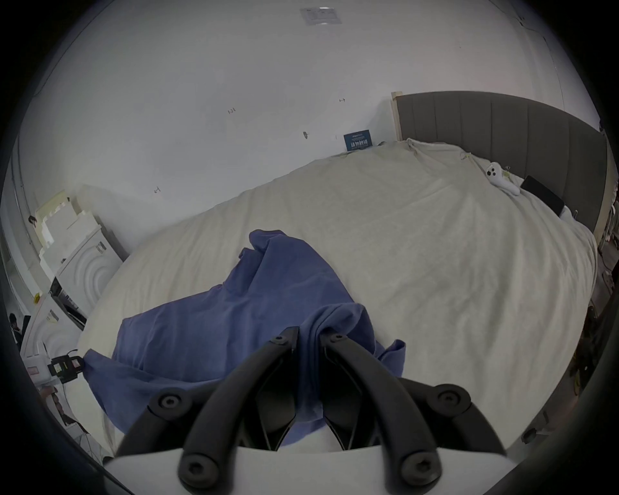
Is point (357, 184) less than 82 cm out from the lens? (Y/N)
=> Y
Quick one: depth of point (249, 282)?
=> Approximately 31.5 cm.
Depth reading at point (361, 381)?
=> Point (361, 381) sits about 5.4 cm away.
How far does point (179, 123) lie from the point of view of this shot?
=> 70.1 cm from the camera.
